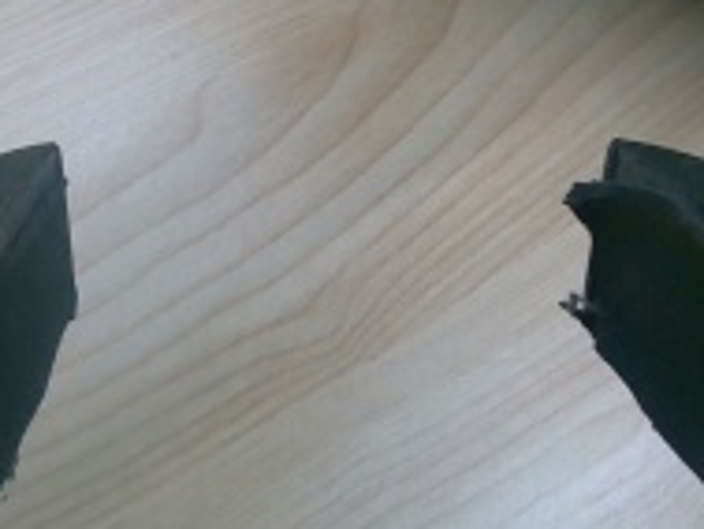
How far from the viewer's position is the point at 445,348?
0.21 metres

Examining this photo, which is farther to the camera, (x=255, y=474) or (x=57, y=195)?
(x=255, y=474)

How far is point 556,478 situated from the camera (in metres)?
0.20

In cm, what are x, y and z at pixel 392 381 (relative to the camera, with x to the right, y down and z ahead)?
(0.9, 2.9, 20.2)

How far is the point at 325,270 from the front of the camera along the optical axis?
0.21 meters

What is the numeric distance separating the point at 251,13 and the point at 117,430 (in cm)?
11.9

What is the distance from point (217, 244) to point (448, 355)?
0.211 ft

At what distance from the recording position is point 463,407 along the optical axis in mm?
204

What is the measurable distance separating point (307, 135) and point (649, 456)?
0.12 meters

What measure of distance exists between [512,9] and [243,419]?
0.468 ft

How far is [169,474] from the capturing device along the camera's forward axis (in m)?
0.19

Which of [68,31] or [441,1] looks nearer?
[68,31]

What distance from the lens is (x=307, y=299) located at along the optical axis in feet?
0.67

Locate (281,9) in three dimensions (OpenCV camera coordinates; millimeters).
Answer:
(-20, -73, 226)

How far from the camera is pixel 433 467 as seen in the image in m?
0.20

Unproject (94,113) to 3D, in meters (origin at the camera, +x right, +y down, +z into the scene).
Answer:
(-0.068, -0.040, 0.206)

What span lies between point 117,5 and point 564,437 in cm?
16.4

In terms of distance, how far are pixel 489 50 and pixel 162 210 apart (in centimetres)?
10.6

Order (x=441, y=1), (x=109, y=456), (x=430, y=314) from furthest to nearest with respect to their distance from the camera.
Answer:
(x=441, y=1) > (x=430, y=314) > (x=109, y=456)

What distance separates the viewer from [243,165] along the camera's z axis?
21.0 cm

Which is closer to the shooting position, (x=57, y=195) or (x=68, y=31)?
(x=57, y=195)

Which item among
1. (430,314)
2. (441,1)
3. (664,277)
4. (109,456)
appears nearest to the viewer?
(664,277)

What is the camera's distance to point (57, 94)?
0.674 ft
